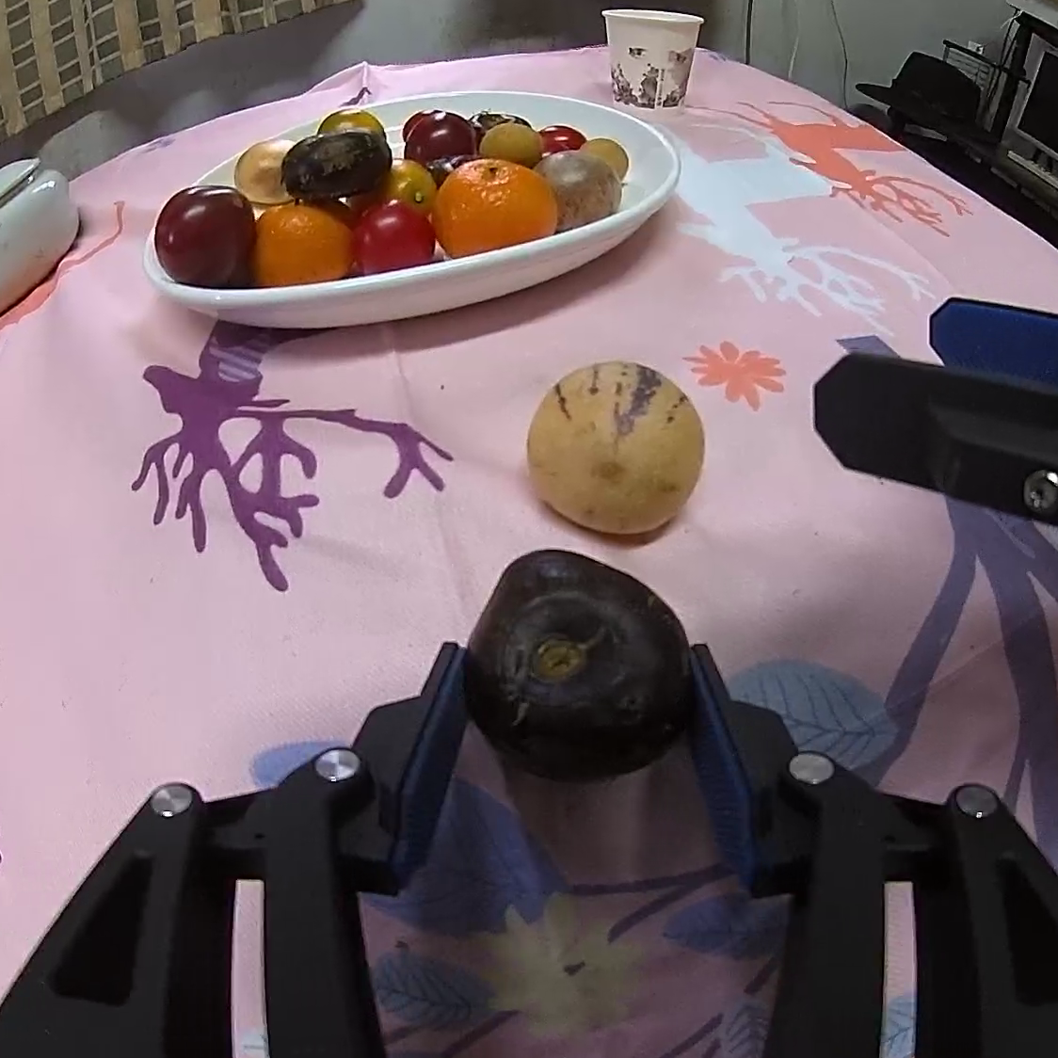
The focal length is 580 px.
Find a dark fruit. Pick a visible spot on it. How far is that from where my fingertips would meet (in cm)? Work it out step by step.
Where the fingertips would meet: pixel (571, 661), depth ≈ 13.1 cm
Dark fruit: pixel (578, 676), depth ≈ 10.1 cm
Ahead = object depth - fingertip depth = 10.1 - 13.1 = -3.0 cm
Right of the fingertips ≈ 0.1 cm
Down from the fingertips ≈ -0.5 cm
Total distance = sqrt(ahead^2 + right^2 + down^2) = sqrt((-3.0)^2 + 0.1^2 + (-0.5)^2) = 3.0 cm
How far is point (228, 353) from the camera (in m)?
0.188
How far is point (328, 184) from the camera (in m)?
0.166
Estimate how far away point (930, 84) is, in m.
0.766
